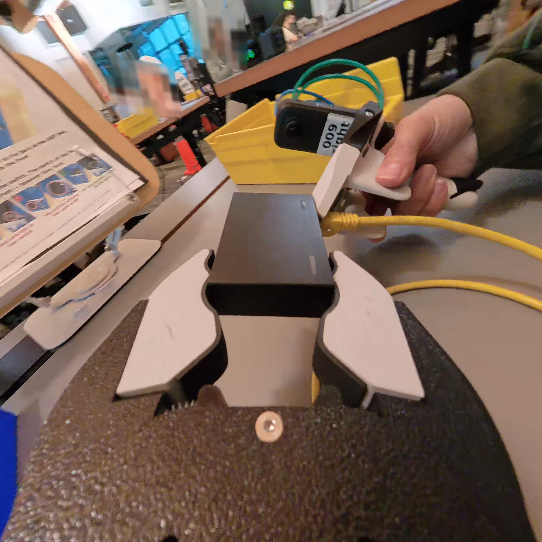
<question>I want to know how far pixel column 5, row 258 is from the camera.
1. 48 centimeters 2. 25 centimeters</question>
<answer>2. 25 centimeters</answer>
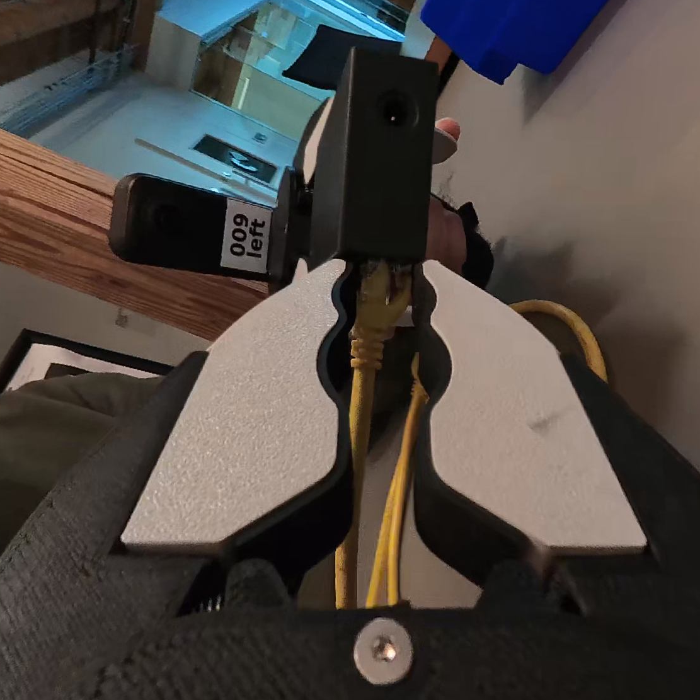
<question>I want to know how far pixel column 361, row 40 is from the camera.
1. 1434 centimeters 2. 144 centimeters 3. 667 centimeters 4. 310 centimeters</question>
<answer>2. 144 centimeters</answer>
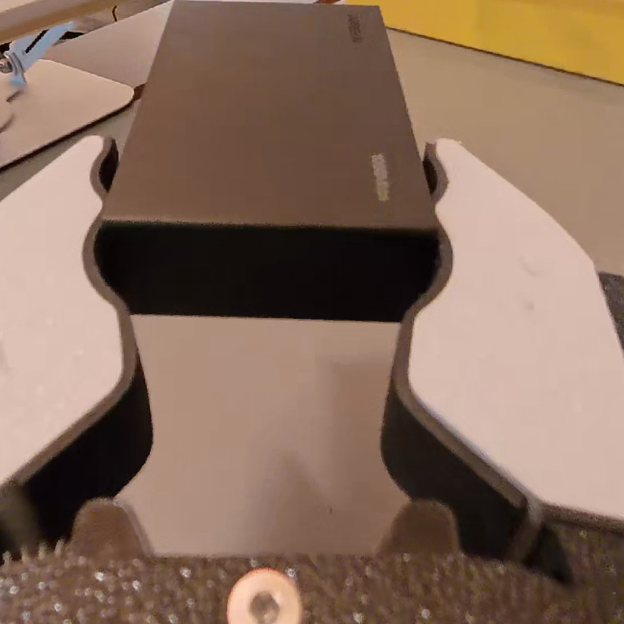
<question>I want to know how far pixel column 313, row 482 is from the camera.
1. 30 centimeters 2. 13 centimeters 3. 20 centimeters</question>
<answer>3. 20 centimeters</answer>
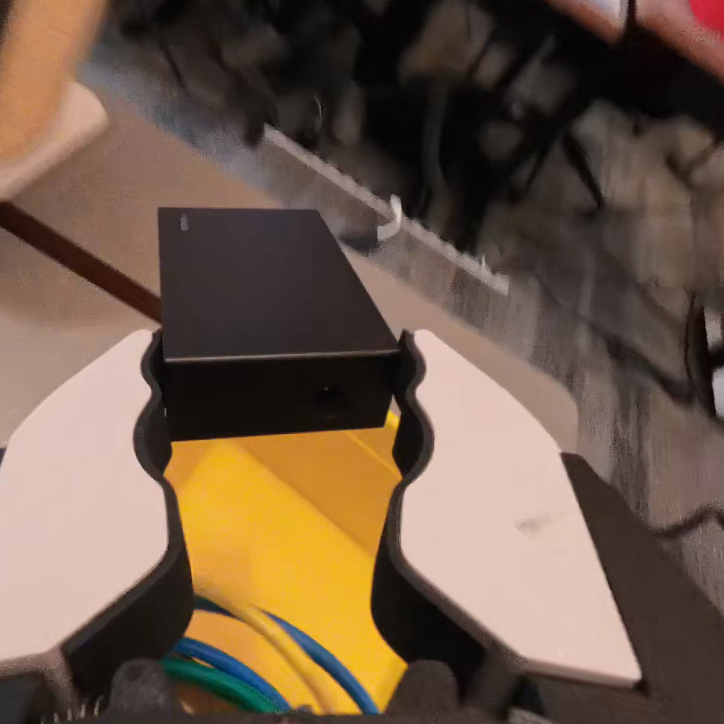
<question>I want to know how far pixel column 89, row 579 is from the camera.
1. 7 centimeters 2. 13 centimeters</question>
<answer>1. 7 centimeters</answer>
